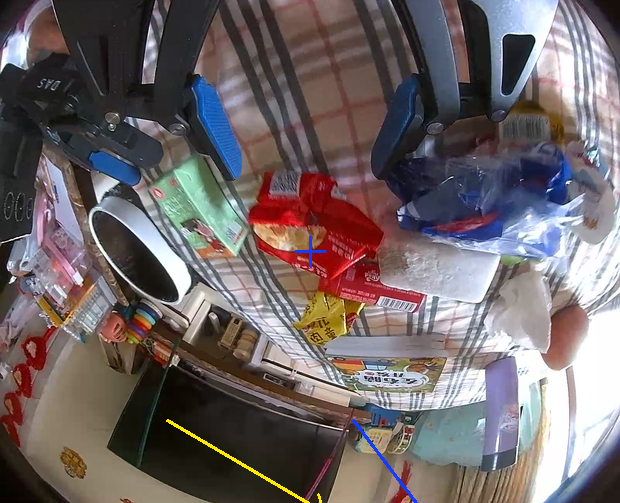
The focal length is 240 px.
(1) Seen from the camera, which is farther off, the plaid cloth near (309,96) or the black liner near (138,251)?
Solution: The black liner is the more distant one.
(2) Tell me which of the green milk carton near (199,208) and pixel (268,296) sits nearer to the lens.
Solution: the green milk carton near (199,208)
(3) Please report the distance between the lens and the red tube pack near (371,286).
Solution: I'd say 19.0 centimeters.
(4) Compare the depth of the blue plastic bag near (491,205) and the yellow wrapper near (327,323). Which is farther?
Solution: The yellow wrapper sits farther back.
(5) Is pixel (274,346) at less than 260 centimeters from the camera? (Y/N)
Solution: Y
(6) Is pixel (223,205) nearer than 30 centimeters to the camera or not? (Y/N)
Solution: Y
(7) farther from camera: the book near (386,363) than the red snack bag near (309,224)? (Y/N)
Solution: Y
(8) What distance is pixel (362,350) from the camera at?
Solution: Looks like 28.2 centimeters.
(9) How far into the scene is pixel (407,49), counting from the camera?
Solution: That's 9.8 centimeters.
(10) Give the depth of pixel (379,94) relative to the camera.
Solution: The depth is 12.3 centimeters.
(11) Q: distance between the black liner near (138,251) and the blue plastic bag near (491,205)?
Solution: Straight line: 50.6 centimeters.
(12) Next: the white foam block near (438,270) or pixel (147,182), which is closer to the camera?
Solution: The white foam block near (438,270).
